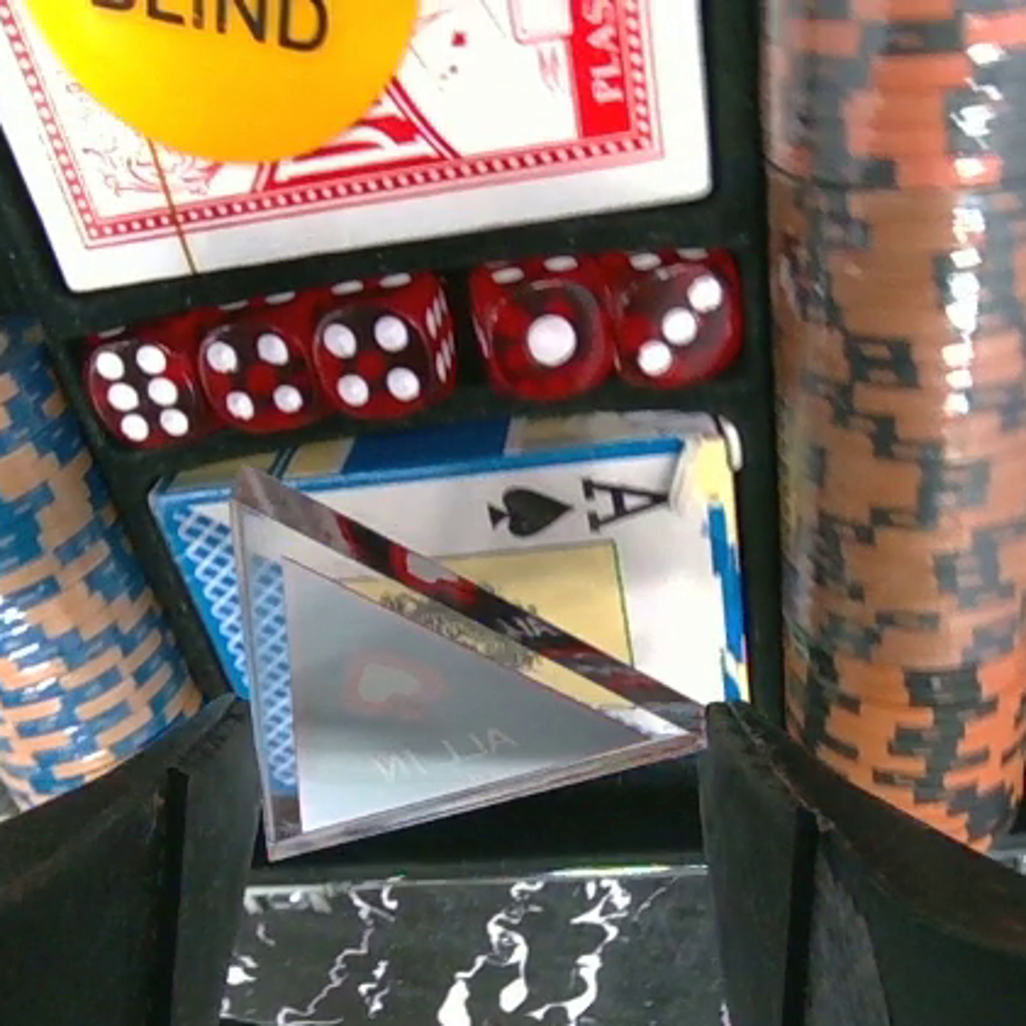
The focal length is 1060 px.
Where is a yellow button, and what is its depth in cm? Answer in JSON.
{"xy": [235, 79], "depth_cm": 12.8}
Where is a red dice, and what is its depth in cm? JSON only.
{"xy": [386, 327], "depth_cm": 14.7}
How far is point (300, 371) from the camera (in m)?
0.153
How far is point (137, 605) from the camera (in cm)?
17.5
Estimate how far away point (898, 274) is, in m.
0.119
